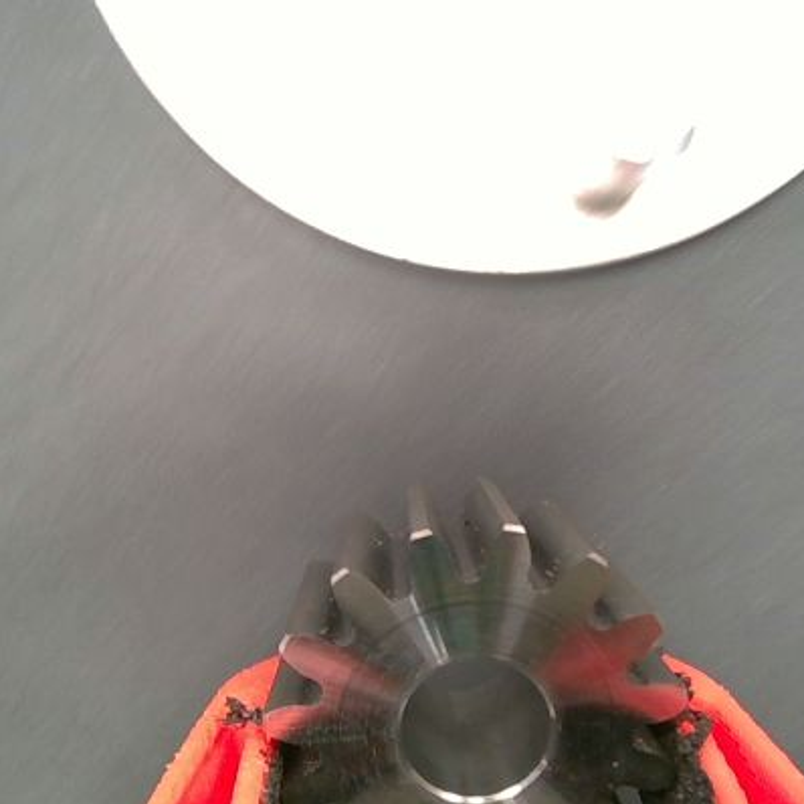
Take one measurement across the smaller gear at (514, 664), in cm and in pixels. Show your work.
Real span: about 3.7 cm
Edge pixels: (335, 802), (625, 580)
Apparent span = sqrt((625 - 335)^2 + (802 - 580)^2) = 365 px
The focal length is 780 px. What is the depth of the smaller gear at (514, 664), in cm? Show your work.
Distance from the camera = focal length * real span / apparent span = 780 * 3.7 / 365 = 7.9 cm
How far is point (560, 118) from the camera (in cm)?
12.0
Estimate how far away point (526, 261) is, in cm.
12.3
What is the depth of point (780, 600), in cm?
13.5
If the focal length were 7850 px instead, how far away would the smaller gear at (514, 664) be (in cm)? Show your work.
Distance from the camera = focal length * real span / apparent span = 7850 * 3.7 / 365 = 79.6 cm
